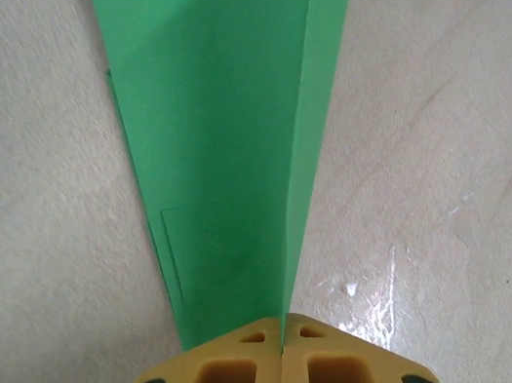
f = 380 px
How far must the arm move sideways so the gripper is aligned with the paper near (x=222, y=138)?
left: 1.6 cm
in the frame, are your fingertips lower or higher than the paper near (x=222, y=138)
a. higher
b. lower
b
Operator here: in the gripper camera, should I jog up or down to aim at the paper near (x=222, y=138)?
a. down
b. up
b
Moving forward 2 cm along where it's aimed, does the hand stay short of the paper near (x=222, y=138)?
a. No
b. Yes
b
